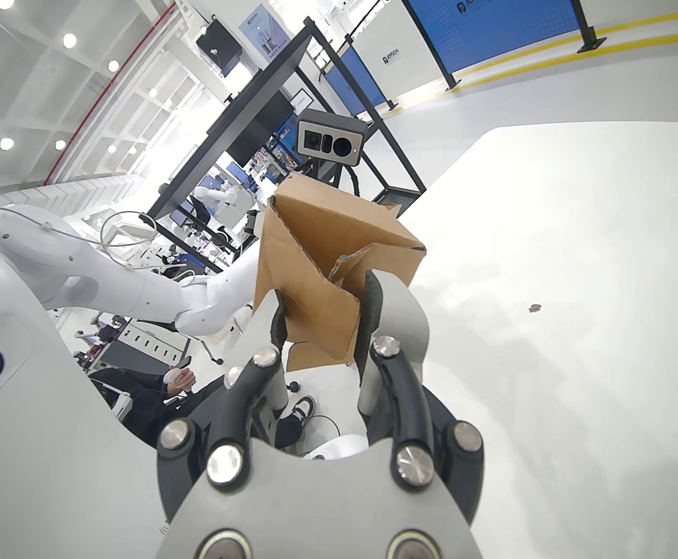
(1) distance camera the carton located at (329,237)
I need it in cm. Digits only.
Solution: 13.4
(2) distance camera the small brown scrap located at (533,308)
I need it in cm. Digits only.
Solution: 31.2
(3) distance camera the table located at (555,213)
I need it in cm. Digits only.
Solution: 35.9
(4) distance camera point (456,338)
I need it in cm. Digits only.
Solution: 36.1
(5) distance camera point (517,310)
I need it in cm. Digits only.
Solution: 32.4
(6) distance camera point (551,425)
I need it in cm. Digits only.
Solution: 24.0
